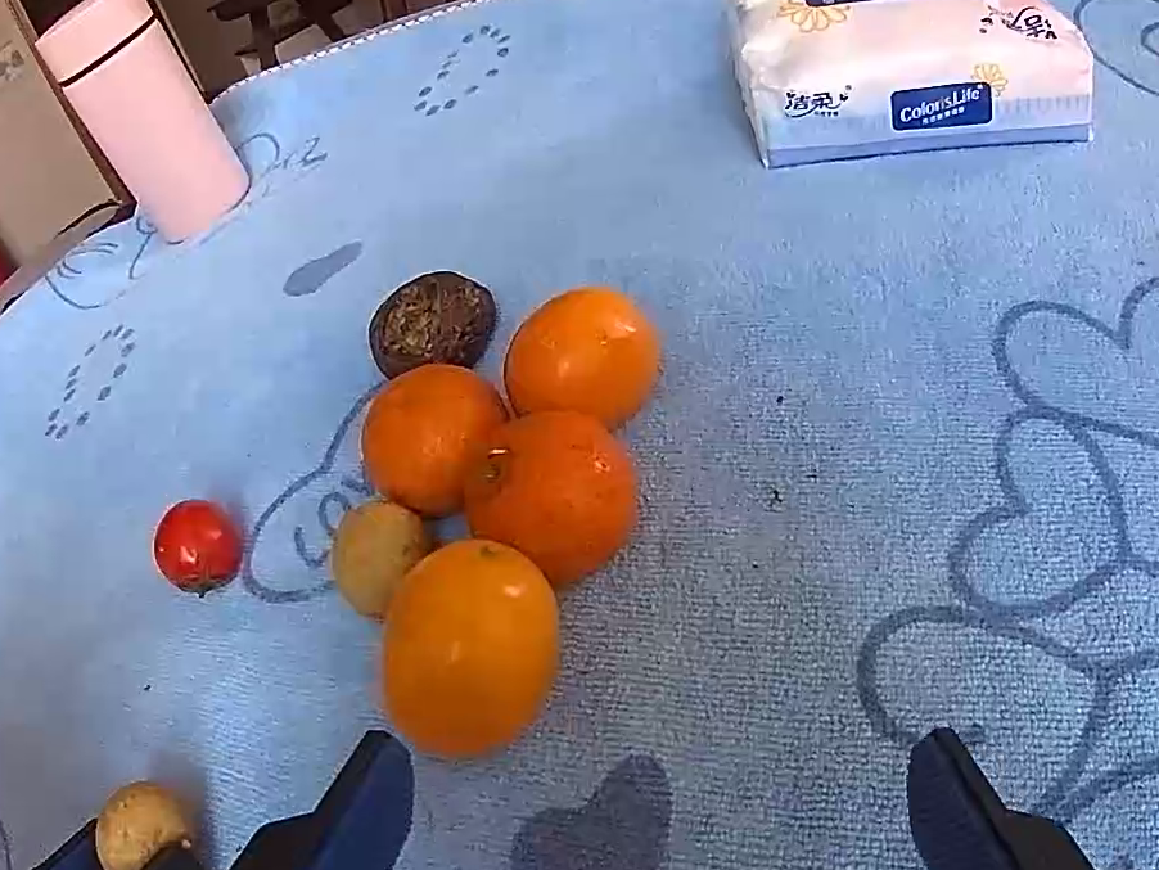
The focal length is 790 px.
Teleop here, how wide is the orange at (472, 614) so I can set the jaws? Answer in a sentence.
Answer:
Edge to edge, the orange at (472, 614) spans 3.4 cm.
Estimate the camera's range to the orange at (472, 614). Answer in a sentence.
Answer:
The orange at (472, 614) has a depth from the camera of 14.2 cm.
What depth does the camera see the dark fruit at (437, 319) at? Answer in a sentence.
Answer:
From the viewpoint of this photo, the dark fruit at (437, 319) is 21.6 cm away.
